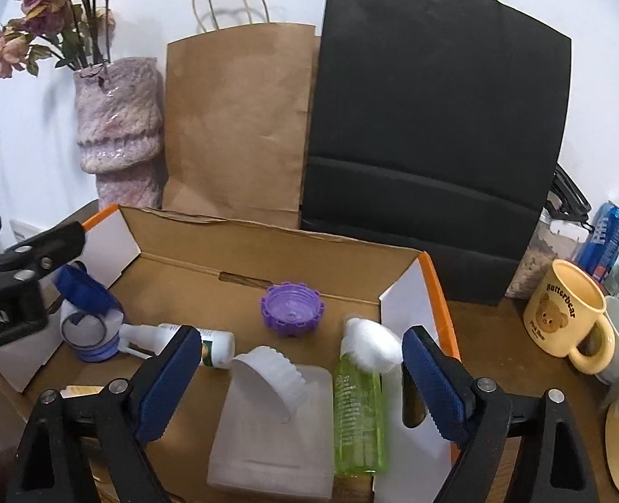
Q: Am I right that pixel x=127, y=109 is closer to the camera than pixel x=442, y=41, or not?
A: No
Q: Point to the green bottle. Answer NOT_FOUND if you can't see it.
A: x=359, y=419
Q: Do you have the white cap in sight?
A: Yes
